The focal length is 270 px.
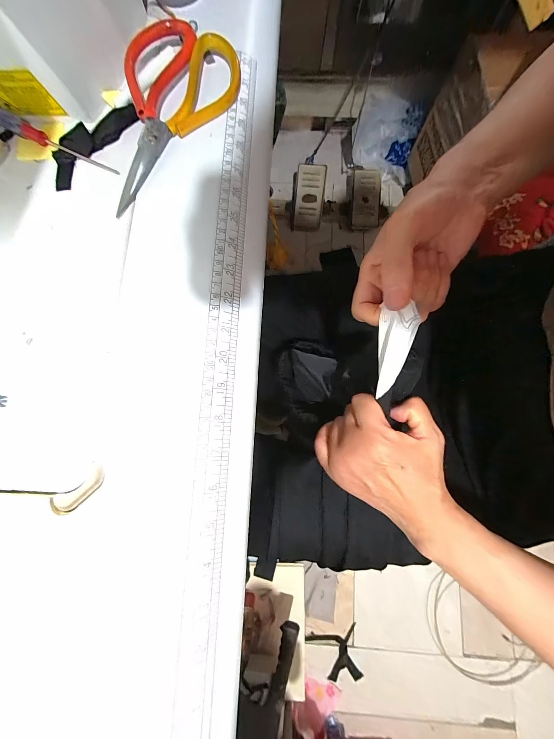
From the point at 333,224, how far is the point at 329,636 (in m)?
1.420

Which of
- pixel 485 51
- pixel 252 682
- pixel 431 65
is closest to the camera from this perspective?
pixel 252 682

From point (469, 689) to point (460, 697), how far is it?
0.108 ft

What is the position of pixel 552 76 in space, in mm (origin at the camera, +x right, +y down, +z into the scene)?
(224, -239, 218)

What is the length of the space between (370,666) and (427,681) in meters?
0.162

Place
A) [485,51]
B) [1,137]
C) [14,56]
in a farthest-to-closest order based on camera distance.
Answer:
1. [485,51]
2. [1,137]
3. [14,56]

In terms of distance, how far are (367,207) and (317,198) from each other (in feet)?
0.676

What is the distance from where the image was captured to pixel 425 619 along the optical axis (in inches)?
31.96

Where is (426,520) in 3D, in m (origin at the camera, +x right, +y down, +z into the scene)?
(0.134, 0.135, 0.239)

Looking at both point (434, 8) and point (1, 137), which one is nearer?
point (1, 137)

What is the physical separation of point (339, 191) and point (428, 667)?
5.334 ft

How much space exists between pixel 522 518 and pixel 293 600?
0.620 m

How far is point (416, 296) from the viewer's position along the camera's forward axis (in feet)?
0.702

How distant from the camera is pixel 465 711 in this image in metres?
0.734

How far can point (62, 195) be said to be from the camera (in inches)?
9.48

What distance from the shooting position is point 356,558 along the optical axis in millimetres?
351

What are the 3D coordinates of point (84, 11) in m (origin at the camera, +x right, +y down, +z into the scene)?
(-0.152, -0.282, 0.211)

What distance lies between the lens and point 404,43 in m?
0.861

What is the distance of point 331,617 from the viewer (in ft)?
2.635

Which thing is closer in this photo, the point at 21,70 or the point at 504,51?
the point at 21,70

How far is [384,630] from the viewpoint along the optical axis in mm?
796

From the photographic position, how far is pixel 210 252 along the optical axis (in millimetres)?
226

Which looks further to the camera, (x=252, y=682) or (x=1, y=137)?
(x=252, y=682)
